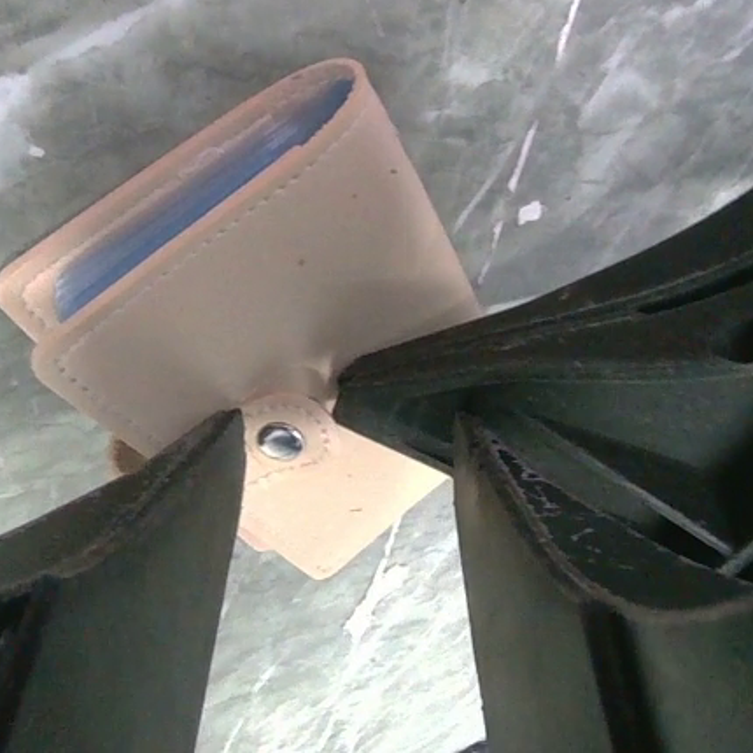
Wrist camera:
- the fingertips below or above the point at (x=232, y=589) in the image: Above.
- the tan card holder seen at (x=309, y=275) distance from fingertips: 3.0 centimeters.
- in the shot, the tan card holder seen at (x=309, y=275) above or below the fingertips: Above.
